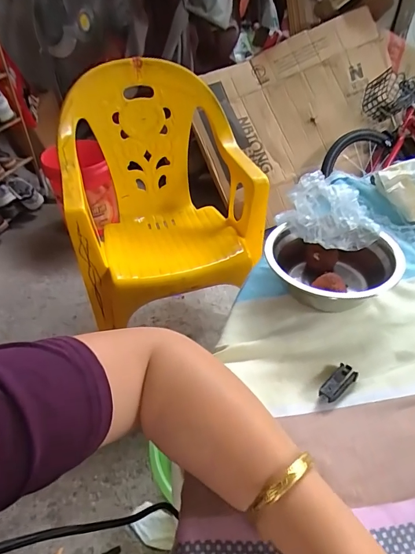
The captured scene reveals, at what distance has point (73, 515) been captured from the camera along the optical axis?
0.97 metres

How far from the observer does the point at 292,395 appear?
1.048 feet

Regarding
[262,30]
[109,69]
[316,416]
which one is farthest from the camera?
[262,30]

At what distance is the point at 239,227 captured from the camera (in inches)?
47.35

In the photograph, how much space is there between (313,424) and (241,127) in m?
1.97

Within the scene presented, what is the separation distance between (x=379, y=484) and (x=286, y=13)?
2800 millimetres

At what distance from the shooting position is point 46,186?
2343 millimetres

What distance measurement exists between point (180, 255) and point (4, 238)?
1.28 metres

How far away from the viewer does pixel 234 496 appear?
0.24 meters

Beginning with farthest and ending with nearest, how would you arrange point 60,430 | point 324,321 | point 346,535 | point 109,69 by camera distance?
point 109,69, point 324,321, point 60,430, point 346,535

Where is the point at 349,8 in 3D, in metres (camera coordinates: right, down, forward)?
(0.753, -1.424, 2.006)

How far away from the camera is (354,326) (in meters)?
0.37

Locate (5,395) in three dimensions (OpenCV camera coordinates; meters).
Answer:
(-0.117, 0.069, 0.218)

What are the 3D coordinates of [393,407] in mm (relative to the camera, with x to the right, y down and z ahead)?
(152, 106, 302)

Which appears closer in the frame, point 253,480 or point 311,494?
point 311,494

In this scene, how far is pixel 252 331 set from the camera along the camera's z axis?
376 mm

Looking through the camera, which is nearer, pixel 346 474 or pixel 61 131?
pixel 346 474

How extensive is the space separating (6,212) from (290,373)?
223.1 centimetres

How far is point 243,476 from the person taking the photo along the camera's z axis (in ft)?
0.79

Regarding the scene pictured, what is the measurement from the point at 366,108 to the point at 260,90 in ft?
1.94

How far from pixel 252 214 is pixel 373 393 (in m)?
0.91

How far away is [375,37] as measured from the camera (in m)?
2.03

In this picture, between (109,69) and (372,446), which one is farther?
(109,69)
